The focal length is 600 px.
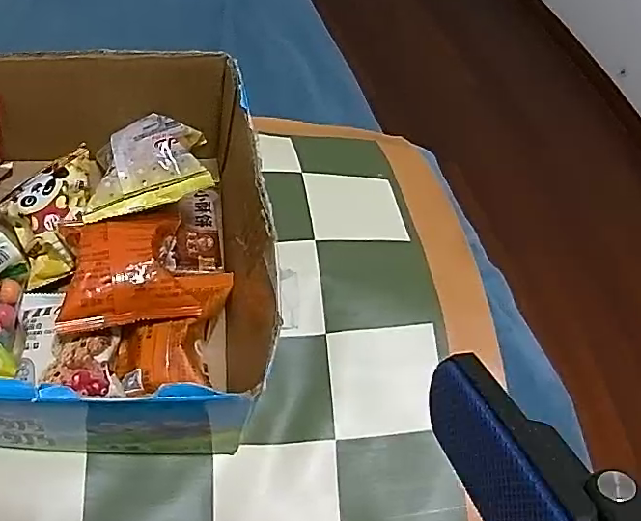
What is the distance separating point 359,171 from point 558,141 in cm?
136.5

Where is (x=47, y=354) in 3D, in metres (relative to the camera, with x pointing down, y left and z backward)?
(0.060, 0.160, -0.331)

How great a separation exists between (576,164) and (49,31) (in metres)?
1.42

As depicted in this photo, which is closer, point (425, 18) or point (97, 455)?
point (97, 455)

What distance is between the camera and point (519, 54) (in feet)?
6.13

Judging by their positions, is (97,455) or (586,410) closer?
(97,455)

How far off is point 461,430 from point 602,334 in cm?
139.7

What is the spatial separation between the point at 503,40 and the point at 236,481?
75.00 inches

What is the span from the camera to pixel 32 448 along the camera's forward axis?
1.073ft

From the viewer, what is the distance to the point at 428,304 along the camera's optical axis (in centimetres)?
43.0

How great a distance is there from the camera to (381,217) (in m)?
0.48

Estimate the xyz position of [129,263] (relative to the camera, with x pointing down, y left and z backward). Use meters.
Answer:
(0.003, 0.111, -0.338)

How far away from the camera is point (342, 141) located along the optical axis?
547 millimetres

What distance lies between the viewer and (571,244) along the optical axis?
146.3 cm

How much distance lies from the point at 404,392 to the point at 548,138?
58.14 inches

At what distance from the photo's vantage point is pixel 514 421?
3.87 inches

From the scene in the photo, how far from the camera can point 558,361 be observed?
128.0 centimetres

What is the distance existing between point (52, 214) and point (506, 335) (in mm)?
338

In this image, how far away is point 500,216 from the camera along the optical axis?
148.1cm

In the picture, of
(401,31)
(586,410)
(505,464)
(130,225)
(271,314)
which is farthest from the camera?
(401,31)

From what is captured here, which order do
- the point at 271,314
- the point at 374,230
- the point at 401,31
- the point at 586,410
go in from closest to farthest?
the point at 271,314 < the point at 374,230 < the point at 586,410 < the point at 401,31

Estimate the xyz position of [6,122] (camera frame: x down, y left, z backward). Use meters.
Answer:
(-0.103, 0.238, -0.403)

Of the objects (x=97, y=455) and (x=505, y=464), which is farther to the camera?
(x=97, y=455)
